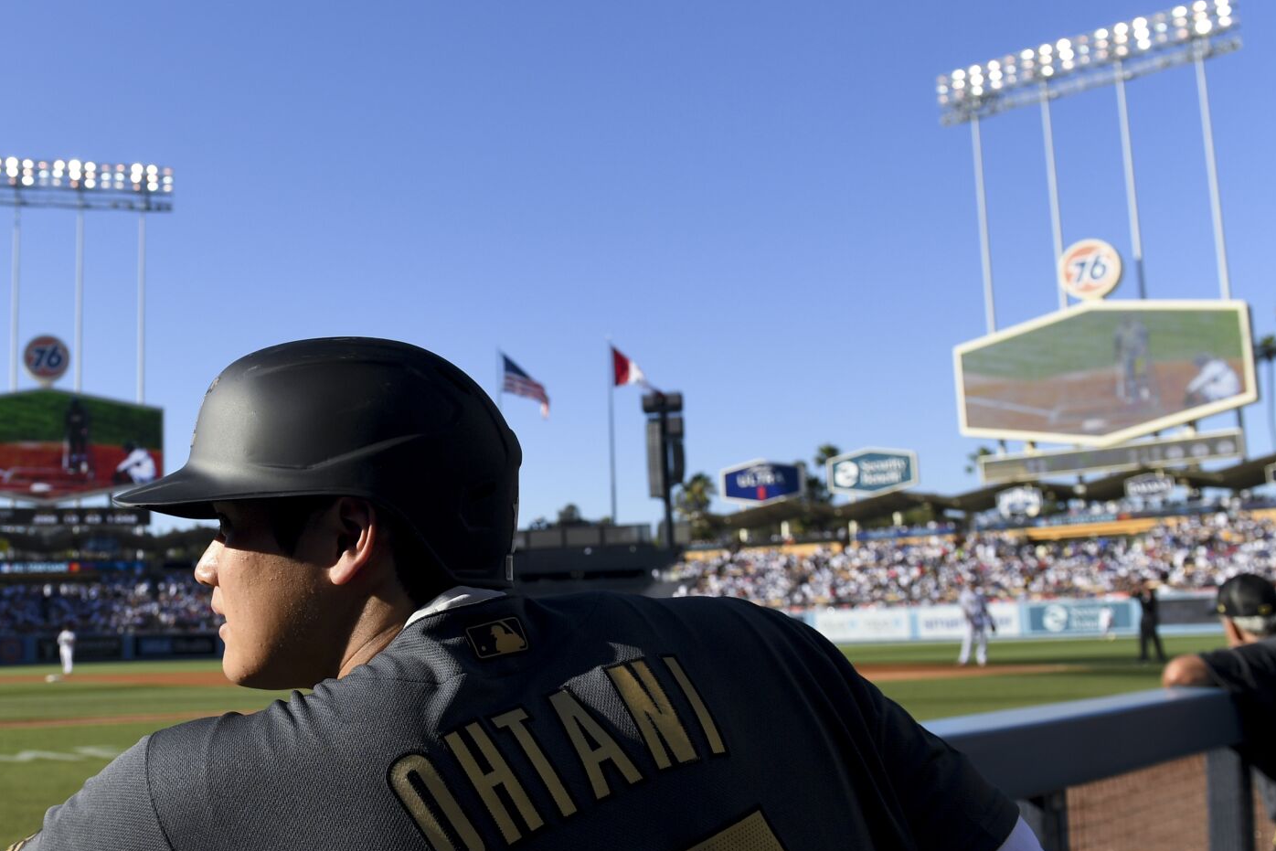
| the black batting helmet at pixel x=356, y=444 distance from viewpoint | 0.99 m |
